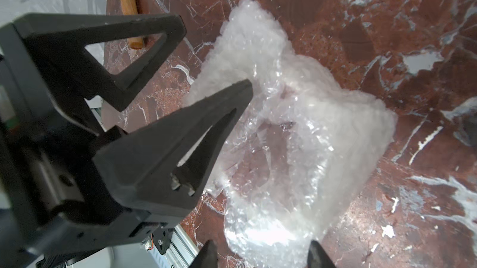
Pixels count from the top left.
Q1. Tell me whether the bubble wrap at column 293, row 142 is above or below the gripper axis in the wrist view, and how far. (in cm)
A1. Up by 3.5cm.

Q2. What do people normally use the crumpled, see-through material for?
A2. Cushioning fragile items during packing.

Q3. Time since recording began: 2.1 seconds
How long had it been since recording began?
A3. It had been 2.1 seconds since recording began.

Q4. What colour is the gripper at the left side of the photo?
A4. The gripper is black.

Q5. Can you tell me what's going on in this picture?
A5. A black robotic gripper is held over a crumpled piece of clear bubble wrap lying on a reddish-brown, marble-patterned surface.

